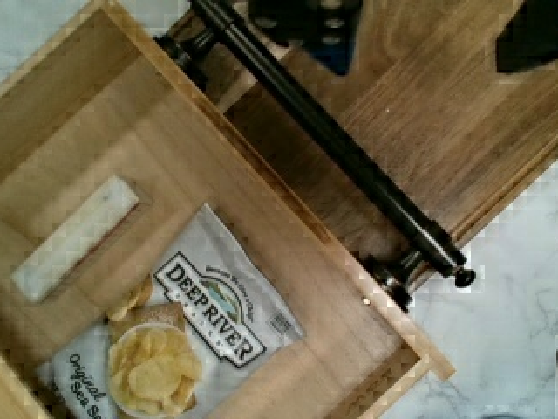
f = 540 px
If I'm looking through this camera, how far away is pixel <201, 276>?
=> 16.5 inches.
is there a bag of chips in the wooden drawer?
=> Yes, there is
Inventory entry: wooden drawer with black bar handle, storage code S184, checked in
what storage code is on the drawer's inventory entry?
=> S184
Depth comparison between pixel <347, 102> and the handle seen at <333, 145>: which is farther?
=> Pixel <347, 102>.
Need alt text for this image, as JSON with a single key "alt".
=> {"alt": "Overhead view of a light wooden drawer with a black bar handle, holding a Deep River chip bag and a whitish rectangular block"}
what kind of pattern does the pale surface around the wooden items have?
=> Grey marble-like veining
